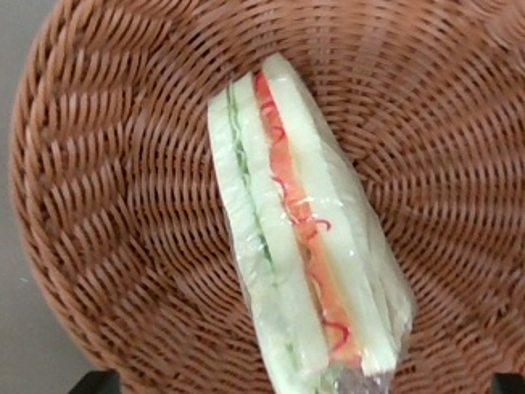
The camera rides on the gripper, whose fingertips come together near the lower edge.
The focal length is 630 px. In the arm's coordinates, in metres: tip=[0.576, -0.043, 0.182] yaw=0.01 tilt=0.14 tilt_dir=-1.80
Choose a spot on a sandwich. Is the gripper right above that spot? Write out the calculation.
Sandwich: pixel (301, 254)
Going straight down, the gripper lands at: (331, 253)
Gap right in the picture ~ -0.012 m
Gap up in the picture ~ -0.001 m
Picture right, in the arm's axes = (cos(yaw), sin(yaw)) = (cos(0.01), sin(0.01)) = (1.000, 0.010)
Picture up, in the arm's axes = (-sin(yaw), cos(yaw)) = (-0.010, 1.000)
Move = gap right * picture right + gap up * picture up = -0.012 * (1.000, 0.010) + (-0.001) * (-0.010, 1.000) = (-0.012, -0.001) m
Goal = tip + move = (0.576, -0.043) + (-0.012, -0.001) = (0.564, -0.044) m
Length of the move = sqrt((-0.012)**2 + (-0.001)**2) = 0.012 m
Lined up (within 0.02 m)? 0.012 < 0.02, so yes
